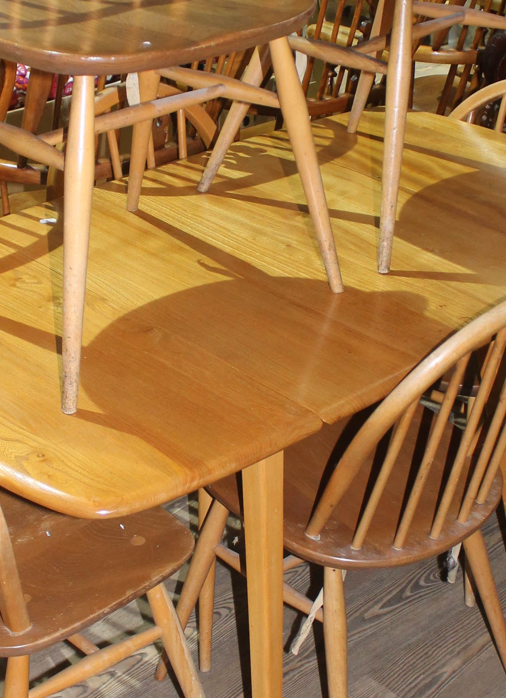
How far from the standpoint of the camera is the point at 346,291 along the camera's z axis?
5.33 ft

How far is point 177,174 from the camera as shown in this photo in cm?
197

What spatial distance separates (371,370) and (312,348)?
0.09 metres

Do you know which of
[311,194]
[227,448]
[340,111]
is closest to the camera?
[227,448]

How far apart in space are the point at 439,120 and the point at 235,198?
57 cm

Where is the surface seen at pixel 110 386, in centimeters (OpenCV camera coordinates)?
(-17, 4, 141)

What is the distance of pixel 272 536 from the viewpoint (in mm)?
1468

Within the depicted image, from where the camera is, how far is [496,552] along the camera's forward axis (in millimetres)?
2217

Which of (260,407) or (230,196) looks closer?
(260,407)

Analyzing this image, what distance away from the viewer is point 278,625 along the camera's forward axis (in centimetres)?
153

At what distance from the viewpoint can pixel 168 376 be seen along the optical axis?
4.69ft

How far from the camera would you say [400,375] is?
1455 millimetres

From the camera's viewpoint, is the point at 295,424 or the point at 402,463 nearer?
the point at 295,424

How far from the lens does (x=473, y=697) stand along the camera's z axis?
74.9 inches

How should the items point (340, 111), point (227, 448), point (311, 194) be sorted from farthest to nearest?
point (340, 111), point (311, 194), point (227, 448)

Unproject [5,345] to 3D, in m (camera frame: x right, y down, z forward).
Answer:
(-0.31, -0.01, 1.49)

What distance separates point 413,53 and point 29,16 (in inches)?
24.3

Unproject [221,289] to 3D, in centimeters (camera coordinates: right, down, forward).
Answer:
(-4, -8, 162)

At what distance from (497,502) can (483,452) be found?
0.16 meters

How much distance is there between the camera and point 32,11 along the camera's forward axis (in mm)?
1461

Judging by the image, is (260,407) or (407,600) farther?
(407,600)

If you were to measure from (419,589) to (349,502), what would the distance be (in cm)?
53

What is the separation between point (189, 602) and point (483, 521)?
493 millimetres
